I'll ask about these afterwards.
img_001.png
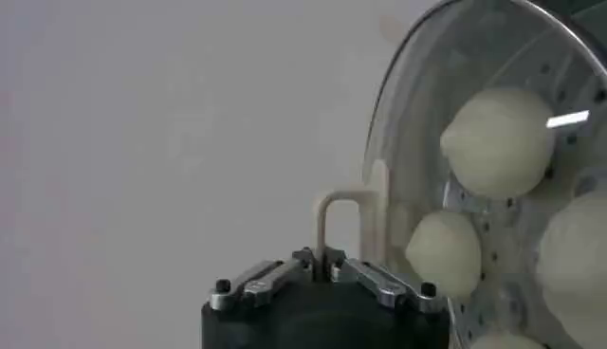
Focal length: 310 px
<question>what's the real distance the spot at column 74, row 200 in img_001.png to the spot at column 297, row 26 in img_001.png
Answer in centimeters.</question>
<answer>Approximately 47 cm</answer>
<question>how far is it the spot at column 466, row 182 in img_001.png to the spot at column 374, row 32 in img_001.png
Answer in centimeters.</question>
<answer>Approximately 40 cm</answer>
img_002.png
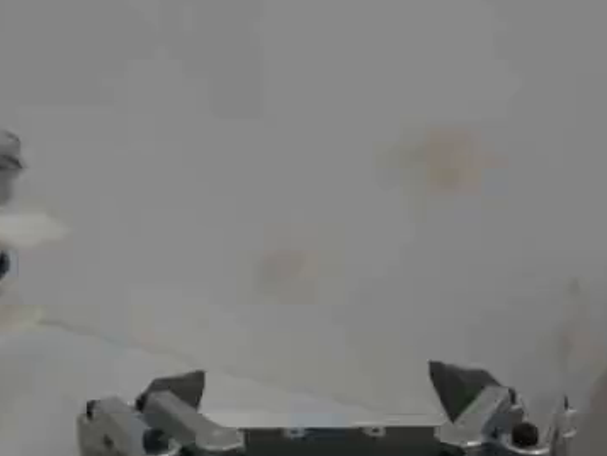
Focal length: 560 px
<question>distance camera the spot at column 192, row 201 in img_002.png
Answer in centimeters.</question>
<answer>Approximately 67 cm</answer>
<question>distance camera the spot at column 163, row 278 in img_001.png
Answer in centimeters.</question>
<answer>Approximately 53 cm</answer>
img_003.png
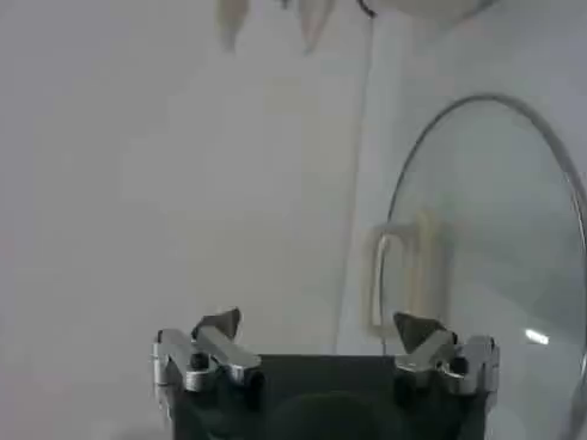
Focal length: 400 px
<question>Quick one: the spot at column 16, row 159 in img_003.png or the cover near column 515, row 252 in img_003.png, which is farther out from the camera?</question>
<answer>The spot at column 16, row 159 in img_003.png</answer>
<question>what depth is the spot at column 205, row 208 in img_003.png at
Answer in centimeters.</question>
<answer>Approximately 64 cm</answer>
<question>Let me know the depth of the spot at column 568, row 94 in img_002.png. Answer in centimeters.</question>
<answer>Approximately 66 cm</answer>
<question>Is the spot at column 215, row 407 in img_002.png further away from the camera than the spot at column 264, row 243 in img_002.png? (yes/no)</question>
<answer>No</answer>
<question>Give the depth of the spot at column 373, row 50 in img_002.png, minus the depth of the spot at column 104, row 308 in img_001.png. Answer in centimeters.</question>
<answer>12 cm</answer>
